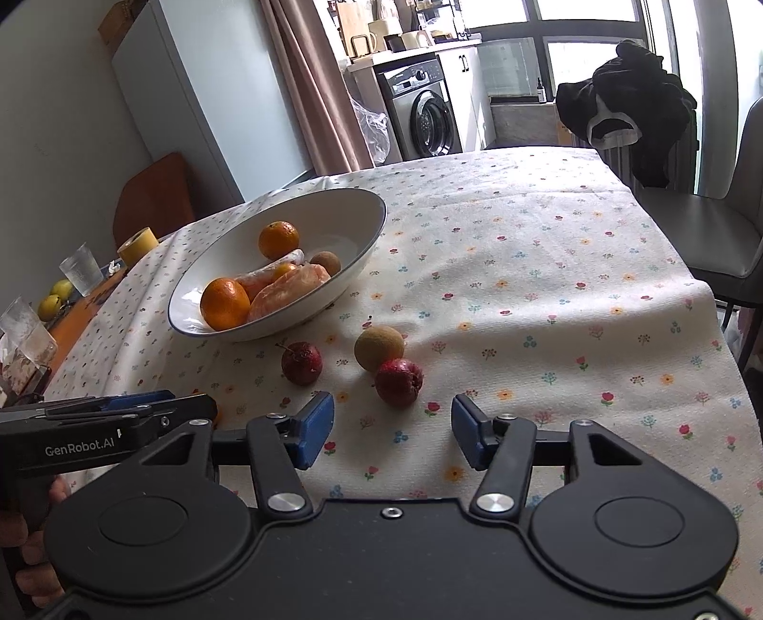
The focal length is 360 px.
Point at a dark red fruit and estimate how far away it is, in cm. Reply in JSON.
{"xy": [302, 363], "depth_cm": 19.9}
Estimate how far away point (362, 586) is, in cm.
3.8
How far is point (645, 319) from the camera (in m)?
0.16
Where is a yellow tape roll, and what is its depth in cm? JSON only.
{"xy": [137, 246], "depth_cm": 50.4}
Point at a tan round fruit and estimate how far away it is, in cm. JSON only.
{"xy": [379, 348], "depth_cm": 18.8}
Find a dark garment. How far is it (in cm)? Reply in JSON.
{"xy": [624, 100], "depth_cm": 69.2}
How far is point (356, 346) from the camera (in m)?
0.20
